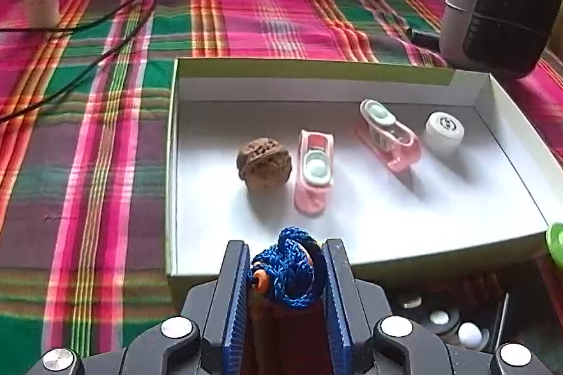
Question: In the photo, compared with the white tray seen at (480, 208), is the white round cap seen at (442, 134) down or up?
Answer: up

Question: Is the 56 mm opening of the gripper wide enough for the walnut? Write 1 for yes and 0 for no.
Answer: 1

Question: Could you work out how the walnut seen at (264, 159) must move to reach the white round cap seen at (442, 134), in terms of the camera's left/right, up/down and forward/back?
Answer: 114 mm right; 15 mm up; 45 mm forward

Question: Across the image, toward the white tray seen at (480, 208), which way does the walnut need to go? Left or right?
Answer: right

